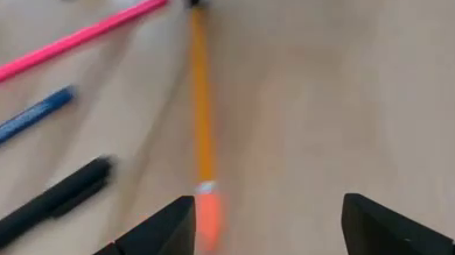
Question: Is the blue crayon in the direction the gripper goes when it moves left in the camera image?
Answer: yes

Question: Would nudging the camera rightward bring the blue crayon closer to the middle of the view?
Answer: no

